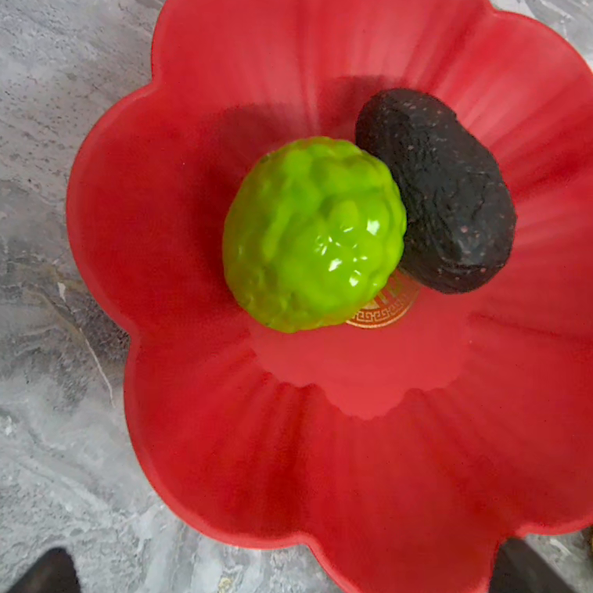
To list the bumpy green ball ahead of the dark avocado when naming things across the image from one edge to the other, which edge, right or left, do you begin at?
Answer:
Left
If the dark avocado rolls and bumps the bumpy green ball, does the bumpy green ball get pushed left or right as the camera sees it?
Answer:
Left
